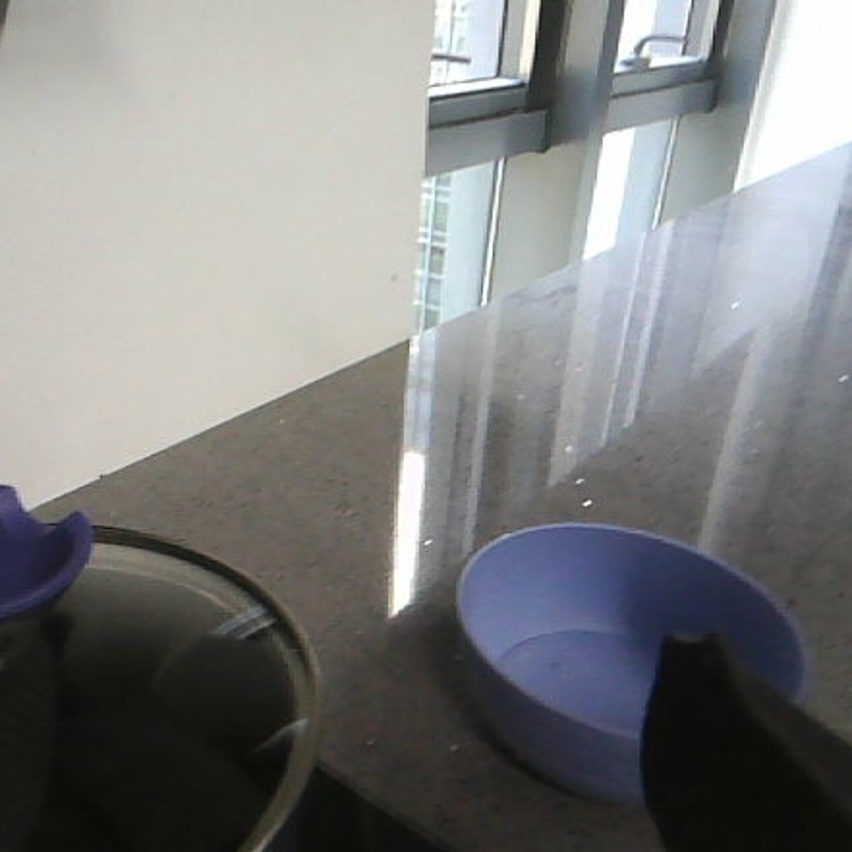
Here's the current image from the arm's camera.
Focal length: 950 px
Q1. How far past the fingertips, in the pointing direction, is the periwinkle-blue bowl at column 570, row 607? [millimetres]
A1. Approximately 324 mm.

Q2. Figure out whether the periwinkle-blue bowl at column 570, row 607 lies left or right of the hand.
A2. That's right.

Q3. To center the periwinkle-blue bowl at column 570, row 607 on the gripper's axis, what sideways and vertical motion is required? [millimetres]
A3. Shift 113 mm to the right and 186 mm down.

